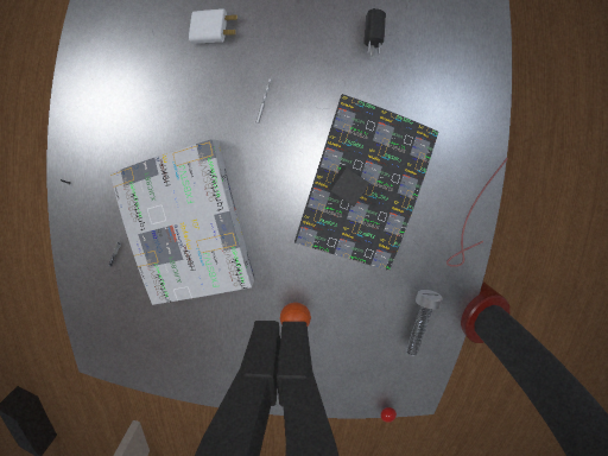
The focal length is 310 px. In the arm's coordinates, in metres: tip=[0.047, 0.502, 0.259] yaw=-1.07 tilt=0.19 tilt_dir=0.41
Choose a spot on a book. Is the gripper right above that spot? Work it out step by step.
Book: pixel (390, 195)
Where the gripper would land: (295, 210)
Offset right in the picture ≈ 0.122 m
Offset up in the picture ≈ 0.023 m
Picture right, in the arm's axes = (cos(yaw), sin(yaw)) = (cos(-1.07), sin(-1.07)) = (0.480, -0.877)
Picture up, in the arm's axes = (-sin(yaw), cos(yaw)) = (0.877, 0.480)
Move = offset right × picture right + offset up × picture up = 0.122 × (0.480, -0.877) + 0.023 × (0.877, 0.480) = (0.079, -0.096) m
Goal = tip + move = (0.047, 0.502) + (0.079, -0.096) = (0.126, 0.406) m
Length of the move = √(0.079² + (-0.096)²) = 0.124 m
Lined up (within 0.02 m)? 0.124 ≥ 0.02, so no
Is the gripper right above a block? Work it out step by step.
Block: pixel (348, 185)
Where the gripper would land: (295, 210)
Offset right in the picture ≈ 0.063 m
Offset up in the picture ≈ 0.037 m
Picture right, in the arm's axes = (cos(yaw), sin(yaw)) = (cos(-1.07), sin(-1.07)) = (0.480, -0.877)
Picture up, in the arm's axes = (-sin(yaw), cos(yaw)) = (0.877, 0.480)
Move = offset right × picture right + offset up × picture up = 0.063 × (0.480, -0.877) + 0.037 × (0.877, 0.480) = (0.063, -0.037) m
Goal = tip + move = (0.047, 0.502) + (0.063, -0.037) = (0.110, 0.465) m
Length of the move = √(0.063² + (-0.037)²) = 0.073 m
Lined up (within 0.02 m)? 0.073 ≥ 0.02, so no
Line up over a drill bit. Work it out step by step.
Drill bit: pixel (263, 103)
Where the gripper would land: (295, 210)
Offset right in the picture ≈ -0.041 m
Offset up in the picture ≈ 0.138 m
Picture right, in the arm's axes = (cos(yaw), sin(yaw)) = (cos(-1.07), sin(-1.07)) = (0.480, -0.877)
Picture up, in the arm's axes = (-sin(yaw), cos(yaw)) = (0.877, 0.480)
Move = offset right × picture right + offset up × picture up = -0.041 × (0.480, -0.877) + 0.138 × (0.877, 0.480) = (0.101, 0.102) m
Goal = tip + move = (0.047, 0.502) + (0.101, 0.102) = (0.148, 0.604) m
Length of the move = √(0.101² + 0.102²) = 0.144 m
Lined up to begin with (within 0.02 m)? 0.144 ≥ 0.02, so no
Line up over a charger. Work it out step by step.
Charger: pixel (374, 30)
Where the gripper would land: (295, 210)
Offset right in the picture ≈ 0.097 m
Offset up in the picture ≈ 0.233 m
Picture right, in the arm's axes = (cos(yaw), sin(yaw)) = (cos(-1.07), sin(-1.07)) = (0.480, -0.877)
Picture up, in the arm's axes = (-sin(yaw), cos(yaw)) = (0.877, 0.480)
Move = offset right × picture right + offset up × picture up = 0.097 × (0.480, -0.877) + 0.233 × (0.877, 0.480) = (0.251, 0.027) m
Goal = tip + move = (0.047, 0.502) + (0.251, 0.027) = (0.298, 0.529) m
Length of the move = √(0.251² + 0.027²) = 0.252 m
Lined up to begin with (within 0.02 m)? 0.252 ≥ 0.02, so no
